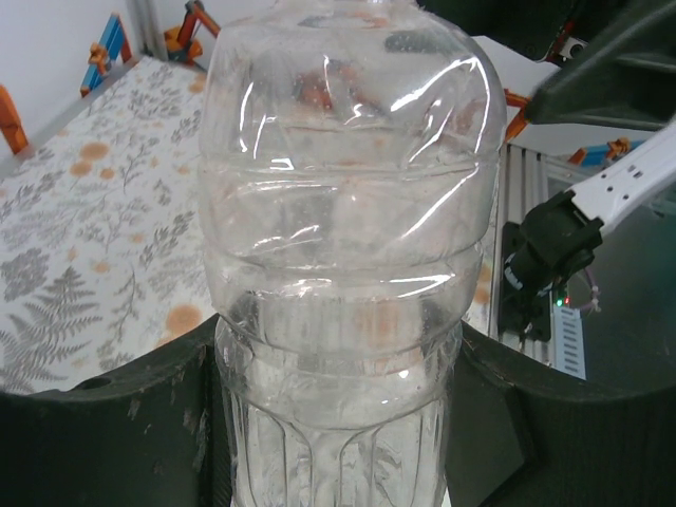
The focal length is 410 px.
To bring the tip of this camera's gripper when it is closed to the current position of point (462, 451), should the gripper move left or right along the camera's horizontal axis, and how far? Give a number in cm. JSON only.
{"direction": "right", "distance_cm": 3.0}

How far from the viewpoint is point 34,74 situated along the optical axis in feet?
2.042

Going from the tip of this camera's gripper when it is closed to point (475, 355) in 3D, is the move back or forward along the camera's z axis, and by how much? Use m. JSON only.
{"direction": "back", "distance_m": 0.058}

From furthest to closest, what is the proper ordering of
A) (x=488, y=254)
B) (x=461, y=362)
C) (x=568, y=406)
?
1. (x=488, y=254)
2. (x=461, y=362)
3. (x=568, y=406)

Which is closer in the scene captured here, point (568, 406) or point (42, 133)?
point (568, 406)

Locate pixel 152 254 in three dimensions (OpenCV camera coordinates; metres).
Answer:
(-0.238, 0.000, 0.541)

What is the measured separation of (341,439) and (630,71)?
0.542 feet

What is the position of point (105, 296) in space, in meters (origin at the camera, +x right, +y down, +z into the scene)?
(-0.277, 0.051, 0.497)

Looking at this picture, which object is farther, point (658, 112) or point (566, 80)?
point (658, 112)

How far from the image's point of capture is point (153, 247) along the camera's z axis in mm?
547

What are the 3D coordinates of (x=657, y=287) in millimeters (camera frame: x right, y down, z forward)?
(500, 52, 632)

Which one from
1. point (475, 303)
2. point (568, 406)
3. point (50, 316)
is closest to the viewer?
point (568, 406)

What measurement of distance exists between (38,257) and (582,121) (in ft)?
1.934

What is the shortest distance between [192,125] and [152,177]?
0.135 metres

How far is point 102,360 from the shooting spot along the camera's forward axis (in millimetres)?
454

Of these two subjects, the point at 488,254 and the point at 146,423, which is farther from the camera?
the point at 488,254

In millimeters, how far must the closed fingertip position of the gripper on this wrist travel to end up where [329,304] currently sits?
76

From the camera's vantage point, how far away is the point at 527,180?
0.740 metres

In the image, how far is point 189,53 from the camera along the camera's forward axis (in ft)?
2.748

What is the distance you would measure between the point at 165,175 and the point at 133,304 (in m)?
0.219

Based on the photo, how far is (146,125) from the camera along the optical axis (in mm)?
679

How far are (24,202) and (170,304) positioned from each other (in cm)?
26.3

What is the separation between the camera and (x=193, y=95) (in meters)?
0.741

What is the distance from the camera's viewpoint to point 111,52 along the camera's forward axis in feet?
2.493

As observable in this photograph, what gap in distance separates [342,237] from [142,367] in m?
0.052

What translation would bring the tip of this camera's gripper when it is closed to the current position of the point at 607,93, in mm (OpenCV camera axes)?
(101, -79, 4)

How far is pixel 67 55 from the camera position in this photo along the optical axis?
2.197ft
